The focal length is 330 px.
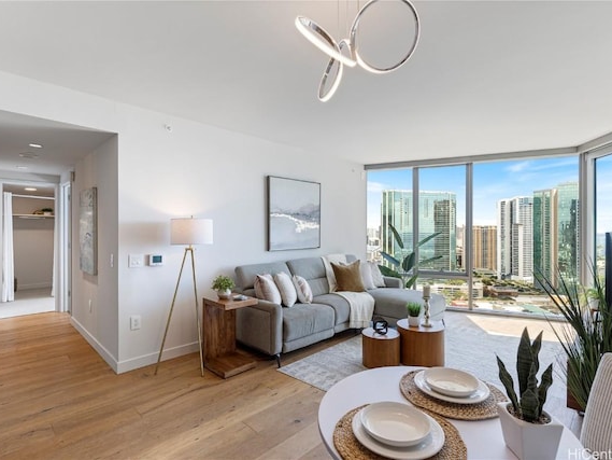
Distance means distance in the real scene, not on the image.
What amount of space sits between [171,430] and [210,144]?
2795 millimetres

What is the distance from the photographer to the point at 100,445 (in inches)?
81.8

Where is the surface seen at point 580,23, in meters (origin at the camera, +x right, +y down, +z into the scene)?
(1.55, -1.17, 1.82)

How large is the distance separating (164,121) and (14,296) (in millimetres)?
5539

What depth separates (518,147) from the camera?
15.3 feet

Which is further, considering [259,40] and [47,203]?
[47,203]

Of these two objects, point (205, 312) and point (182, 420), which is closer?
point (182, 420)

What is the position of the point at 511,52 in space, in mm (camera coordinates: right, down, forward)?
(1353, -1169, 2128)

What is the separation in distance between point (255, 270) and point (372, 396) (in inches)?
109

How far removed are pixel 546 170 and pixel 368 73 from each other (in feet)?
13.1

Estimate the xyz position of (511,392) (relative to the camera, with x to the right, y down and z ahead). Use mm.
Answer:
(614, 484, 966)

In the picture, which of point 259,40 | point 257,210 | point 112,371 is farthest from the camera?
point 257,210

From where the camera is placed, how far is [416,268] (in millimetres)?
5629

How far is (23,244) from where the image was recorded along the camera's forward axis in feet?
23.8

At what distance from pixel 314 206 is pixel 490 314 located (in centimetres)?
329

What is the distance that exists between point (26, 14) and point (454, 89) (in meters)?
2.91

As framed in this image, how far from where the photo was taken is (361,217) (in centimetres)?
605

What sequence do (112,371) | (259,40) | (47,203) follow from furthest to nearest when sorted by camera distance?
1. (47,203)
2. (112,371)
3. (259,40)

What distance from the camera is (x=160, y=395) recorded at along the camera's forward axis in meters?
2.68

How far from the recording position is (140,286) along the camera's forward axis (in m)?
3.24

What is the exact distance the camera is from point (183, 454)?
199 cm

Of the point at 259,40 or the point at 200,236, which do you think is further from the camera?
the point at 200,236

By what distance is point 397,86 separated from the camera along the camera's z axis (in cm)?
267
